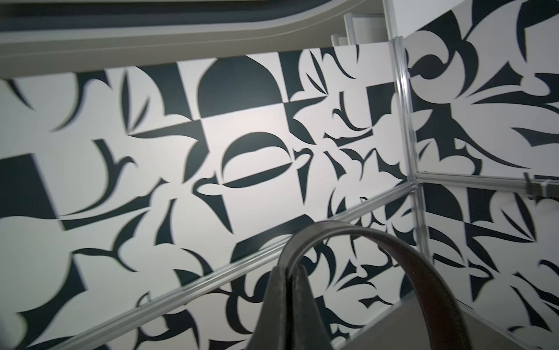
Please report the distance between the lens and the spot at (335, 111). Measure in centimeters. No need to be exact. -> 65cm
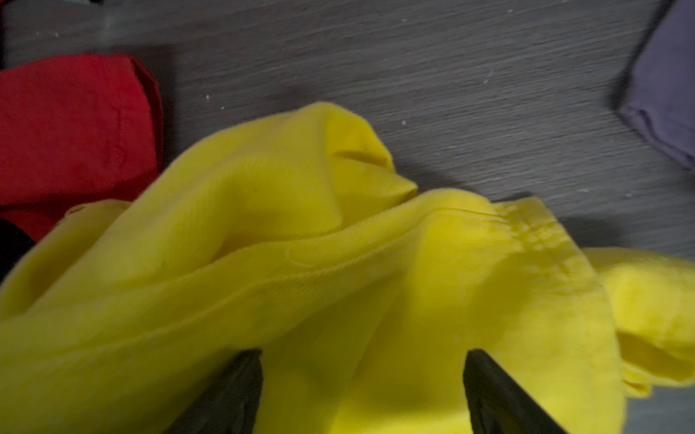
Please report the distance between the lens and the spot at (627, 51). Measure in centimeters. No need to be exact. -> 16cm
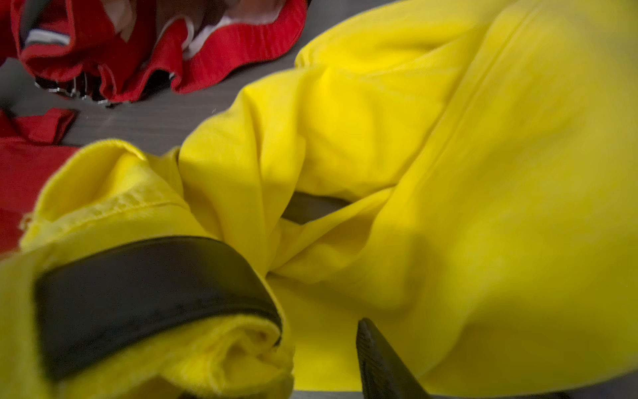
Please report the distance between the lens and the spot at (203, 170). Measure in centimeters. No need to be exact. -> 13cm
